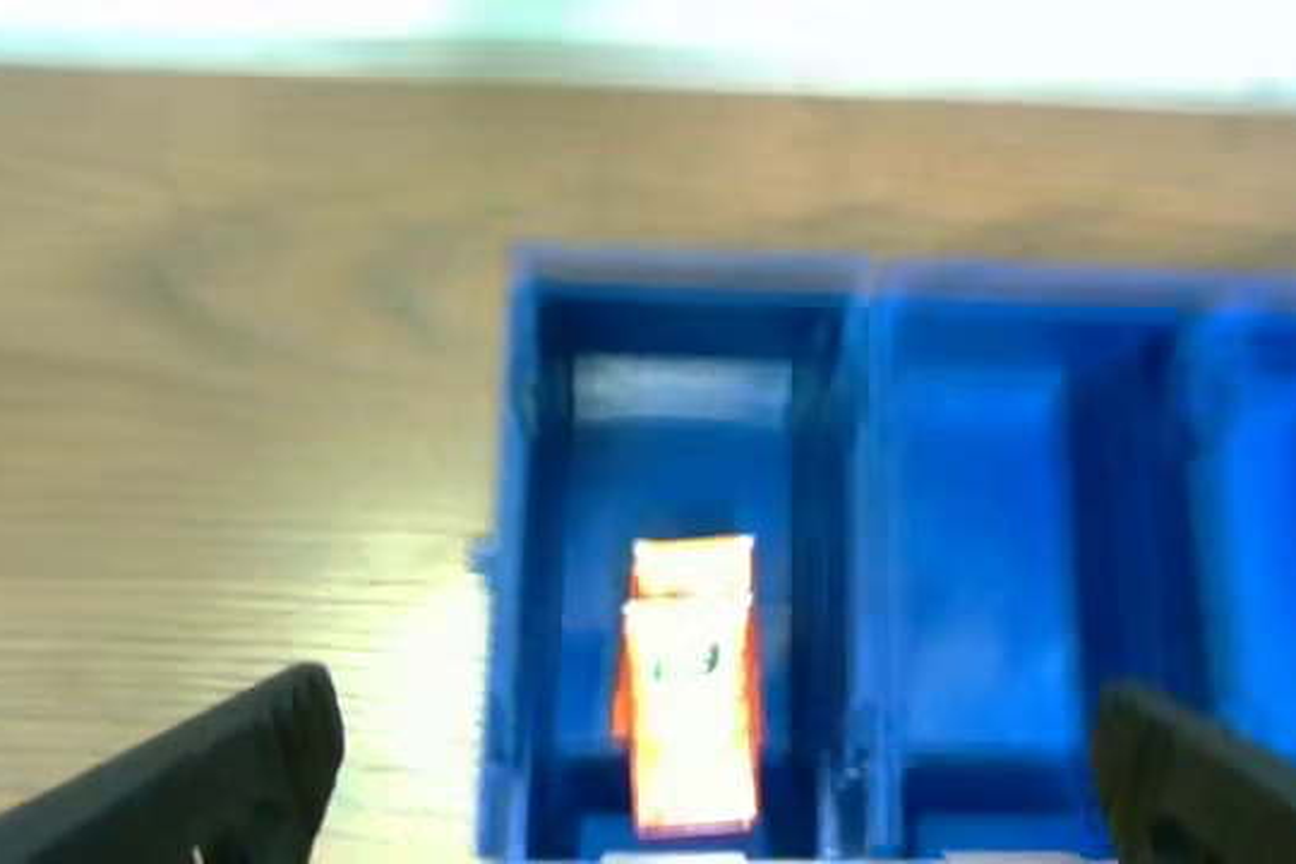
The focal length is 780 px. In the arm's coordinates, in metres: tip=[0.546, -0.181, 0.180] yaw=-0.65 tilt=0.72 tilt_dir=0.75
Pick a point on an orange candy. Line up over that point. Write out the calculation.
Orange candy: pixel (694, 685)
Where the gripper would land: (658, 664)
Error right in the picture ≈ 0.010 m
Error up in the picture ≈ -0.005 m
Picture right, in the arm's axes = (cos(yaw), sin(yaw)) = (cos(-0.65), sin(-0.65)) = (0.796, -0.605)
Picture up, in the arm's axes = (-sin(yaw), cos(yaw)) = (0.605, 0.796)
Move = error right × picture right + error up × picture up = 0.010 × (0.796, -0.605) + (-0.005) × (0.605, 0.796) = (0.005, -0.010) m
New position = tip + move = (0.546, -0.181) + (0.005, -0.010) = (0.551, -0.191) m
Distance to move = √(0.005² + (-0.010)²) = 0.011 m
Lined up before moving (within 0.02 m)? 0.011 < 0.02, so yes
